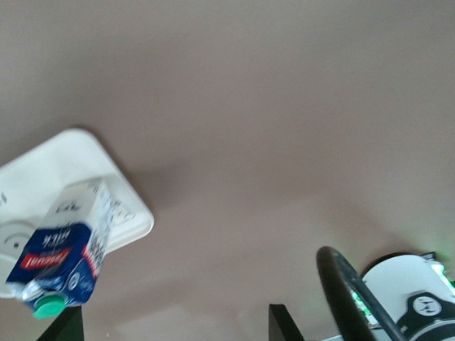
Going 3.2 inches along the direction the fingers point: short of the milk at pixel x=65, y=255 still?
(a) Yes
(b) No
(a)
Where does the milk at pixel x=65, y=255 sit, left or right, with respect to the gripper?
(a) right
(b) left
(b)
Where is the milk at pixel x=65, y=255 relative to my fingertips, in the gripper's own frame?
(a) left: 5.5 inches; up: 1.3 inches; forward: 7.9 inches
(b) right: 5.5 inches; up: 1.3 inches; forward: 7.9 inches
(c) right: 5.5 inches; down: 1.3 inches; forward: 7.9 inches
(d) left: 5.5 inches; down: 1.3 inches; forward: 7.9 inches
(d)
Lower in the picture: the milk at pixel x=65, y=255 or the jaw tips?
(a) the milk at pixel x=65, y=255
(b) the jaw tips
(b)
